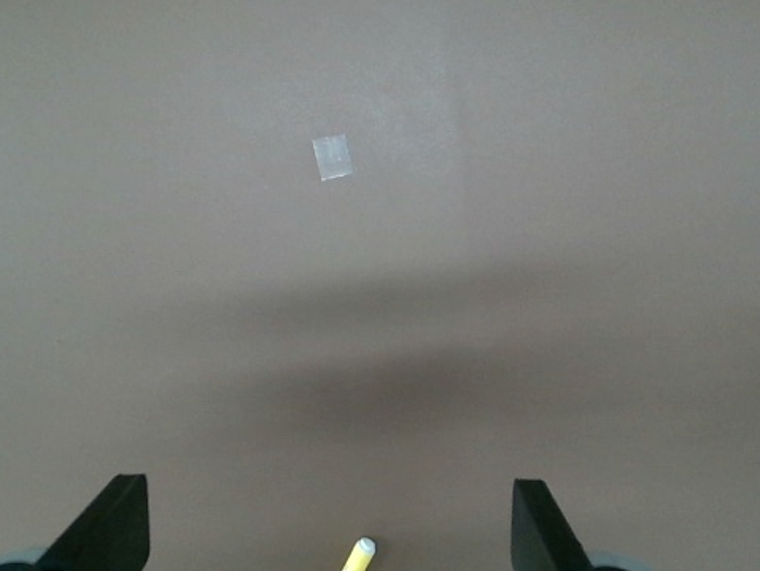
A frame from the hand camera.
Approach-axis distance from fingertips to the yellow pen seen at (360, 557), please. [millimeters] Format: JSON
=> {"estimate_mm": 298}
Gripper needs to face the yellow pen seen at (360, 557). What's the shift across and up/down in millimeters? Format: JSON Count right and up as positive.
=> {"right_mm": 2, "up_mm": -198}
